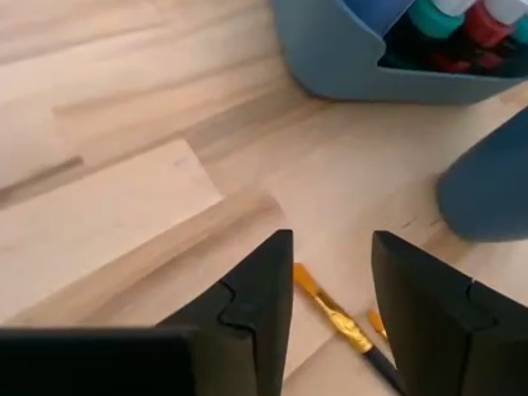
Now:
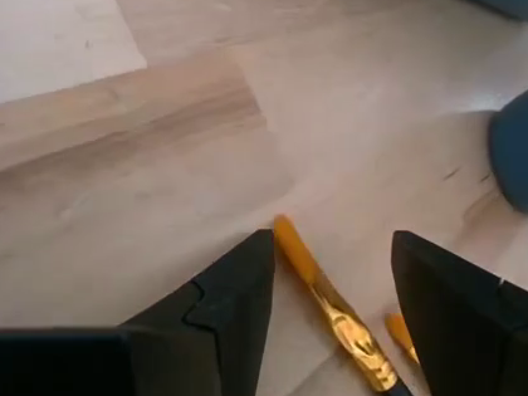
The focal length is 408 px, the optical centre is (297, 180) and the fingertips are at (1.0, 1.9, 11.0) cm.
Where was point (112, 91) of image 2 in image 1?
[209, 214]
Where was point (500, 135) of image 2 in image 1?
[446, 187]
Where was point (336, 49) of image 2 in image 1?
[324, 161]
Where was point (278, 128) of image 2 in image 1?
[292, 215]
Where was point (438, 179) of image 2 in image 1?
[399, 227]
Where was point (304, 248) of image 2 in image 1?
[310, 278]
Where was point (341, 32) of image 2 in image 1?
[326, 151]
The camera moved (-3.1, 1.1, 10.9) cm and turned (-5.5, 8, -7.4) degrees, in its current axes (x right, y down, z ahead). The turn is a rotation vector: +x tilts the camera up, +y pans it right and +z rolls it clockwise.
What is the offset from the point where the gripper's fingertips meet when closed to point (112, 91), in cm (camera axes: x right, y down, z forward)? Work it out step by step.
Match in image 1: (209, 214)
Lens distortion: small
Corrected for the turn = (209, 214) rotated by (5.5, -8, 7.4) degrees = (146, 160)
Disparity in y = 160 − 91 = 69 px
Pixels from centre = 160 − 180 = -20 px
Depth = (focal length × move down − pixels from centre × move ahead) ÷ disparity = (408 × 1.1 − (-20) × 10.9) ÷ 69 = (448.8 − (-218)) ÷ 69 = 666.8 ÷ 69 = 9.7 cm
Right of the camera = (x − centre x) × depth ÷ focal length = (112 − 297) × 9.7 ÷ 408 = -4.4 cm
Down from the camera = (y − centre y) × depth ÷ focal length = (91 − 180) × 9.7 ÷ 408 = -2.1 cm
From the fingertips = (right, down, depth) − fingertips = (-4.4, -2.1, 9.7) − (1.0, 1.9, 11.0) = (-5.4, -4.0, -1.3) cm
Would closing now pinch that exact spot? no
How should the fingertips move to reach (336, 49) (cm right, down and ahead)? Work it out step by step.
Match in image 1: (324, 161)
Lens distortion: small
Corrected for the turn = (324, 161) rotated by (5.5, -8, 7.4) degrees = (272, 121)
Disparity in y = 121 − 49 = 72 px
Pixels from centre = 121 − 180 = -59 px
Depth = (focal length × move down − pixels from centre × move ahead) ÷ disparity = (408 × 1.1 − (-59) × 10.9) ÷ 72 = (448.8 − (-643.1)) ÷ 72 = 1091.9 ÷ 72 = 15.2 cm
Right of the camera = (x − centre x) × depth ÷ focal length = (336 − 297) × 15.2 ÷ 408 = 1.5 cm
Down from the camera = (y − centre y) × depth ÷ focal length = (49 − 180) × 15.2 ÷ 408 = -4.9 cm
From the fingertips = (right, down, depth) − fingertips = (1.5, -4.9, 15.2) − (1.0, 1.9, 11.0) = (0.5, -6.8, 4.2) cm
Would closing now pinch that exact spot? no
